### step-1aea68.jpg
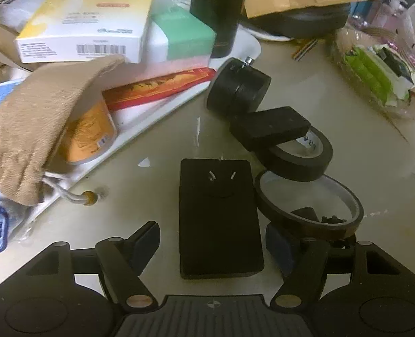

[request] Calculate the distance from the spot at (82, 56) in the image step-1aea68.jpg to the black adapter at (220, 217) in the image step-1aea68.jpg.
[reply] ~16.2 centimetres
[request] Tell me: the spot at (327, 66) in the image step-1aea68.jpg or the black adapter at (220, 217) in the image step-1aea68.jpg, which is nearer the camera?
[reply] the black adapter at (220, 217) in the image step-1aea68.jpg
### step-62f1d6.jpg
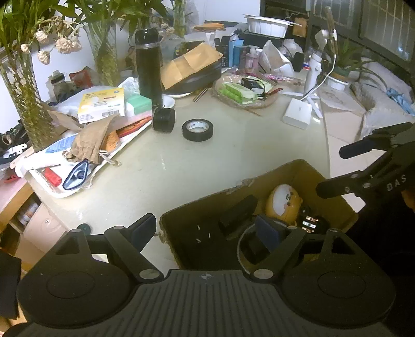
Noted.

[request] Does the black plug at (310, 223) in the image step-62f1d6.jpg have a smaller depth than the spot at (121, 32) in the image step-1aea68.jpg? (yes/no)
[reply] no
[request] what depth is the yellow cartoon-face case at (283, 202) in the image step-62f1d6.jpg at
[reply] ~25.9 centimetres
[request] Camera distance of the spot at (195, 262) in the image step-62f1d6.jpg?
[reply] ~20.7 centimetres
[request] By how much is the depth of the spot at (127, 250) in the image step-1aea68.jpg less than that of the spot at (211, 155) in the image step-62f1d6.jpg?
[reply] 29.8 centimetres
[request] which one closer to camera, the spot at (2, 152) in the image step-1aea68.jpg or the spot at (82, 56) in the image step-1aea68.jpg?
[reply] the spot at (2, 152) in the image step-1aea68.jpg
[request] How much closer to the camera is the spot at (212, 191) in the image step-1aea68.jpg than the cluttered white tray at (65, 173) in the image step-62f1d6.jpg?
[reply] 11.2 centimetres
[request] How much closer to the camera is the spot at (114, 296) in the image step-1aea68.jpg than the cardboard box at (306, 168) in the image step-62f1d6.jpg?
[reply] 21.1 centimetres
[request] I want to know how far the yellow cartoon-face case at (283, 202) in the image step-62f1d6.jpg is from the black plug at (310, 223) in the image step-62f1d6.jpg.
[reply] ~5.6 centimetres
